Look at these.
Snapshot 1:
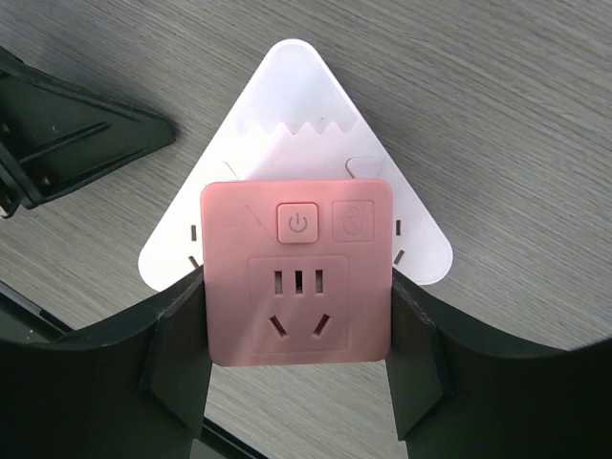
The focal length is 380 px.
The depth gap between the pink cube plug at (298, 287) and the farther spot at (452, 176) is 9.2 centimeters.
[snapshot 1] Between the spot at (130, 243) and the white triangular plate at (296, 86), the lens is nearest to the white triangular plate at (296, 86).
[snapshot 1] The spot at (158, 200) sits 24.5 centimeters from the camera.
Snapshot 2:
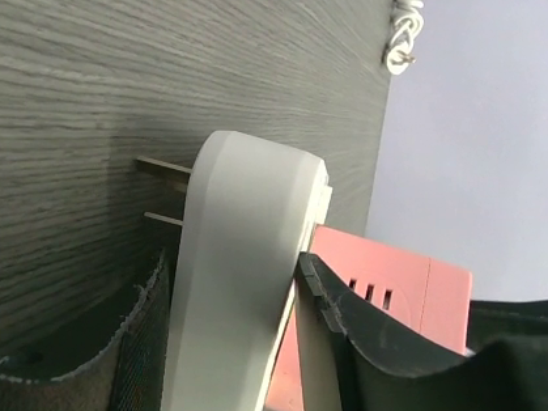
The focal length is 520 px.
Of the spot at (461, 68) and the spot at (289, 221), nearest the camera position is the spot at (289, 221).
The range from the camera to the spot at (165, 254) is 14.3 centimeters.
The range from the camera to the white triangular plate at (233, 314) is 14.1 centimeters.
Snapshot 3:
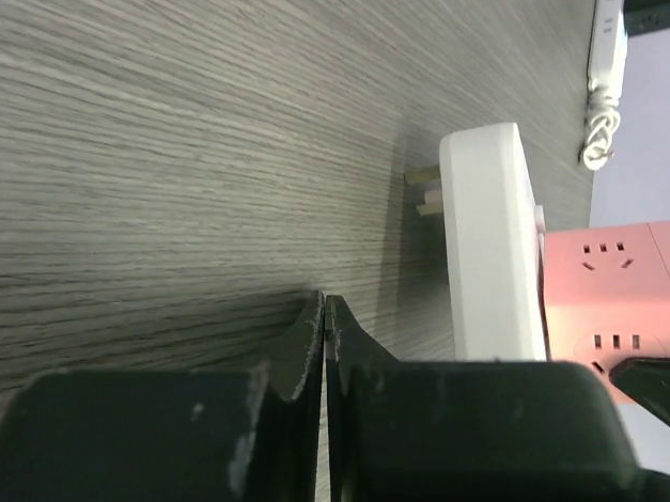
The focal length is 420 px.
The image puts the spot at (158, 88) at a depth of 10.2 centimeters.
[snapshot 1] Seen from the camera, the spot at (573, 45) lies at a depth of 18.7 centimeters.
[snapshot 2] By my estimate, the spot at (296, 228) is 13.4 centimeters from the camera.
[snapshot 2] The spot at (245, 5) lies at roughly 19.9 centimeters from the camera.
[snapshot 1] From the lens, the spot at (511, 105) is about 19.7 centimeters away.
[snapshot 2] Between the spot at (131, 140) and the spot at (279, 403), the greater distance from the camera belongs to the spot at (279, 403).
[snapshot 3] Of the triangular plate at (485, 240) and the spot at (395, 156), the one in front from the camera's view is the triangular plate at (485, 240).
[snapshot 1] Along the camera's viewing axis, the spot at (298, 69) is 16.9 centimeters out.
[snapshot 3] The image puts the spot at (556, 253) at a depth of 19.0 centimeters.
